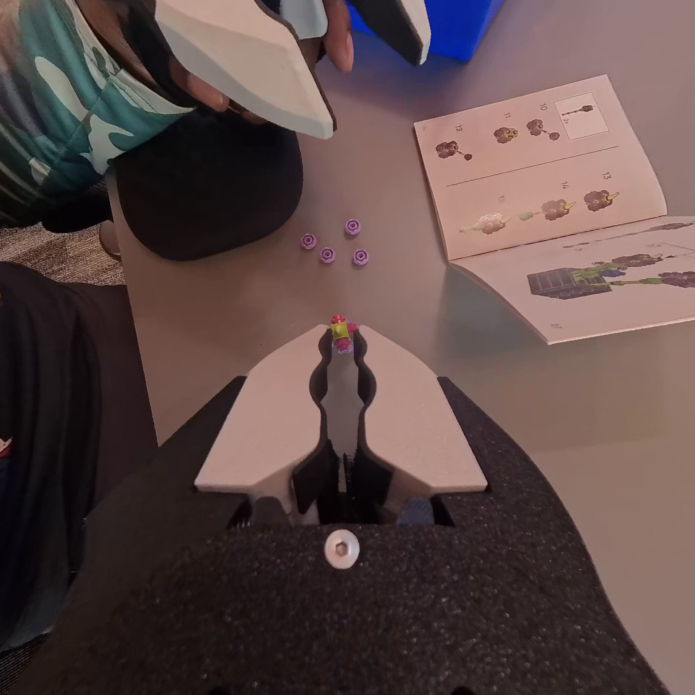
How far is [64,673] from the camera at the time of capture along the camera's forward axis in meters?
0.04

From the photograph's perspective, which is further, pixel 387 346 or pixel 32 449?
pixel 32 449

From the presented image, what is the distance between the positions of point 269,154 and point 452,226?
0.13 meters

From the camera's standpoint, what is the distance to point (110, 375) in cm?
19.9

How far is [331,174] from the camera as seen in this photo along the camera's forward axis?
19.8 centimetres

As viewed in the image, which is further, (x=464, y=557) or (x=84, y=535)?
(x=84, y=535)

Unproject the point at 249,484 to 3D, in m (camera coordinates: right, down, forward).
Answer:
(-0.021, 0.030, 0.064)

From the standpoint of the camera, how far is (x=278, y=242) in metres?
0.20

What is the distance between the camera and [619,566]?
14.1 centimetres

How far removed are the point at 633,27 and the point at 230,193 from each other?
0.28 m

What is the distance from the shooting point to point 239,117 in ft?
0.64

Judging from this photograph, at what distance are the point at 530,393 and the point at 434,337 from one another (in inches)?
2.33

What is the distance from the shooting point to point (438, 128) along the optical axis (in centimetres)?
19.2

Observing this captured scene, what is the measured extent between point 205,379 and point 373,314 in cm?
11.4

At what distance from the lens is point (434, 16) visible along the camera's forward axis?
172 mm

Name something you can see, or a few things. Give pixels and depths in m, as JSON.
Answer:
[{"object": "bench", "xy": [233, 319], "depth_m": 0.190}, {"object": "open instruction booklet", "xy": [545, 180], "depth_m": 0.176}]

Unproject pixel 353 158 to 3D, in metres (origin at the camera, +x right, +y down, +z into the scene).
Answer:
(0.004, -0.128, 0.198)

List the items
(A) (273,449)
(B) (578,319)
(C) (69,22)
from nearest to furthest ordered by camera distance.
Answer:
(A) (273,449), (B) (578,319), (C) (69,22)
